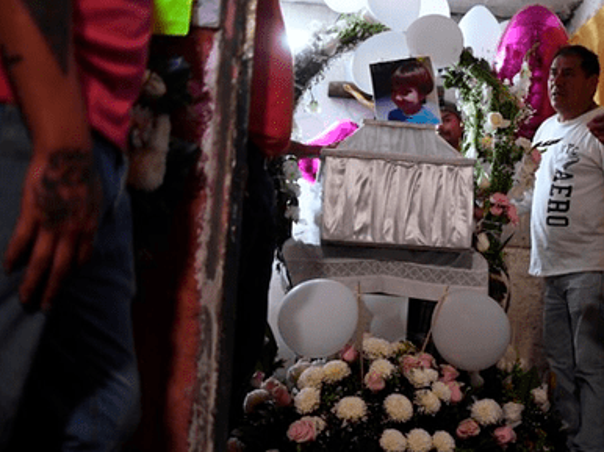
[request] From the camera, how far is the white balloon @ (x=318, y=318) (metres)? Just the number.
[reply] 3.593
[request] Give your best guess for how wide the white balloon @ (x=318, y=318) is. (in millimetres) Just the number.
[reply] 237
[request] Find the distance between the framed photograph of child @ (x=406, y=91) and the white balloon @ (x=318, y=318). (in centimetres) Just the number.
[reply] 109.9
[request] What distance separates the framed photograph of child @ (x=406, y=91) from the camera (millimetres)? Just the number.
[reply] 4421
